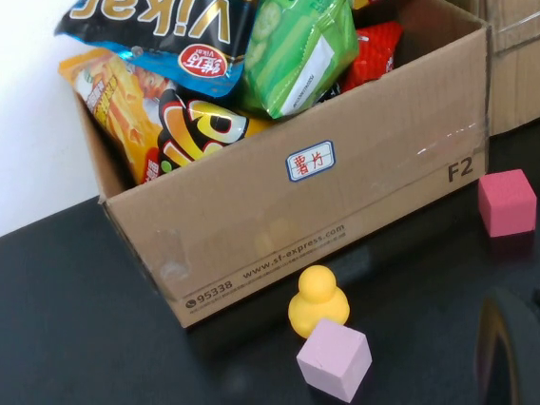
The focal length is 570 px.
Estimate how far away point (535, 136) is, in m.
0.572
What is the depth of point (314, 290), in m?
0.435
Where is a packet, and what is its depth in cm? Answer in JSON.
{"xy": [172, 9], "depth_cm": 40.7}
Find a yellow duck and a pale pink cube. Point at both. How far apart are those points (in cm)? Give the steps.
Yellow duck: pixel (318, 300), depth ≈ 43.8 cm
Pale pink cube: pixel (335, 359), depth ≈ 39.2 cm
Difference in the image plane ≈ 3.2 cm
Depth difference = 43.8 - 39.2 = 4.6 cm
Total distance = sqrt(difference in the image plane^2 + depth difference^2) = sqrt(3.2^2 + 4.6^2) = 5.6 cm
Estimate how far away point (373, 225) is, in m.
0.512
